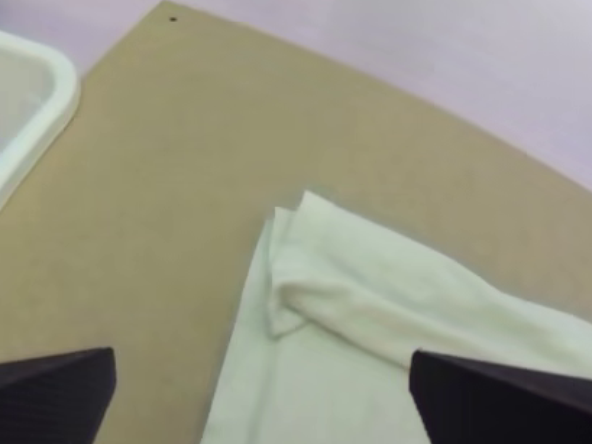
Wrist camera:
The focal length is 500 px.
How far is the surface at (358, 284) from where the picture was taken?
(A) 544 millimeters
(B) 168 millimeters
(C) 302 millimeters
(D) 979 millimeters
(C) 302 millimeters
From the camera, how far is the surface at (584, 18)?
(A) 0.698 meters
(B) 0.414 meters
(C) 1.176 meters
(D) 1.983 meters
(B) 0.414 meters
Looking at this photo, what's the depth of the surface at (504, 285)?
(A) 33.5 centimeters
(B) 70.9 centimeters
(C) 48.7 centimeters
(A) 33.5 centimeters
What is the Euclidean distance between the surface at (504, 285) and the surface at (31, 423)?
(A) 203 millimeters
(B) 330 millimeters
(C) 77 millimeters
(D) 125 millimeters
(B) 330 millimeters
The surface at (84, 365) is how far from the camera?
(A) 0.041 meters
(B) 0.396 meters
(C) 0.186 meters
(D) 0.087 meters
(D) 0.087 meters
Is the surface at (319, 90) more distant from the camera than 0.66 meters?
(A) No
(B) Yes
(A) No
